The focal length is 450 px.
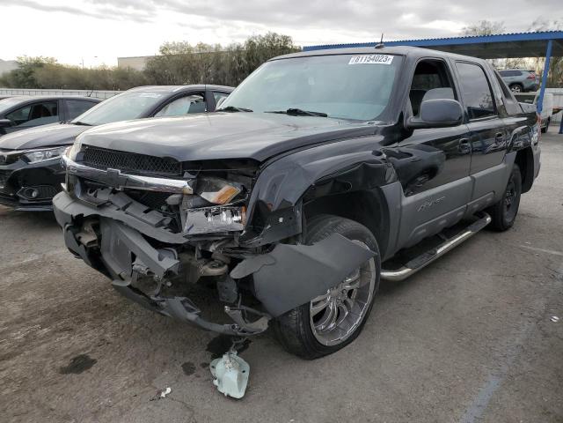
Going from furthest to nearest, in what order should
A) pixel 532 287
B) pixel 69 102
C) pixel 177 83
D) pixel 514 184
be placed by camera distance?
pixel 177 83 > pixel 69 102 > pixel 514 184 > pixel 532 287

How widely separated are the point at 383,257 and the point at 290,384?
1.16 metres

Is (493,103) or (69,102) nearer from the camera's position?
(493,103)

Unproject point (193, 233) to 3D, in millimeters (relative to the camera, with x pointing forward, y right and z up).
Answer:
(2258, -436, -107)

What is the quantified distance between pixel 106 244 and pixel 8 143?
365cm

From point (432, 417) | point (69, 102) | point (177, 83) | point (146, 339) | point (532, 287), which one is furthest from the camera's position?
point (177, 83)

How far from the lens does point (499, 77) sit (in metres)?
5.07

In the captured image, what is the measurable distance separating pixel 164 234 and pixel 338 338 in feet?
4.30

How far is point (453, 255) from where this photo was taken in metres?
4.81

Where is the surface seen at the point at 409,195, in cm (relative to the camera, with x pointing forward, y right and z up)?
(326, 92, 12)

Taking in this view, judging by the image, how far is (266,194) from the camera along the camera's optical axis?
225 cm

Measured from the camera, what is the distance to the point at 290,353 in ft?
9.32

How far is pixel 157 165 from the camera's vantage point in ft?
8.09

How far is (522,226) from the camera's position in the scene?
5922 millimetres

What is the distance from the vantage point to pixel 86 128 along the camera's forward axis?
19.0 feet

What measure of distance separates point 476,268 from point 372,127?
2.20 m

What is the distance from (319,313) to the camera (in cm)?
294

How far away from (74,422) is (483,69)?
4744 mm

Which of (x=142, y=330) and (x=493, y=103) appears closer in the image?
(x=142, y=330)

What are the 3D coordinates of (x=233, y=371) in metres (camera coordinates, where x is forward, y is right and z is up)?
(2.53, -0.27, -0.89)

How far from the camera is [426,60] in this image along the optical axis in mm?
3756

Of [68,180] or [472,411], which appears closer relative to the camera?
[472,411]

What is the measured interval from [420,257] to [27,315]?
3.09 metres
